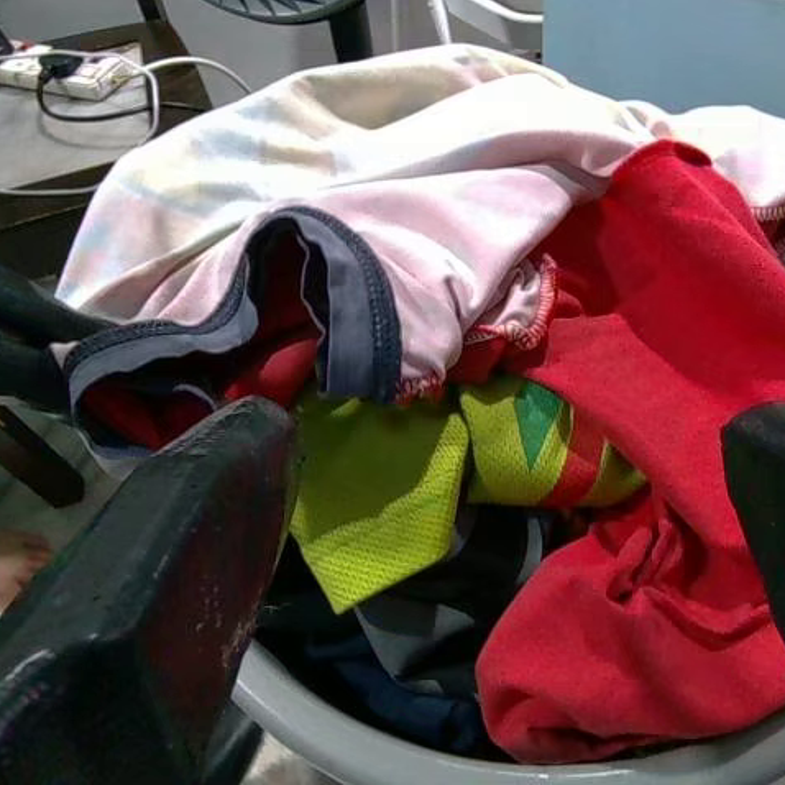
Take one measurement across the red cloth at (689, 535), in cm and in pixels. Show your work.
True size ≈ 18.5 cm
Opposite edges: (671, 737), (721, 178)
Size in the image = √((721 − 671)² + (737 − 178)²) = 561 px
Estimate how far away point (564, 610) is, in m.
0.198
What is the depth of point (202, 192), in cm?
26.0
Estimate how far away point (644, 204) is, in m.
0.230
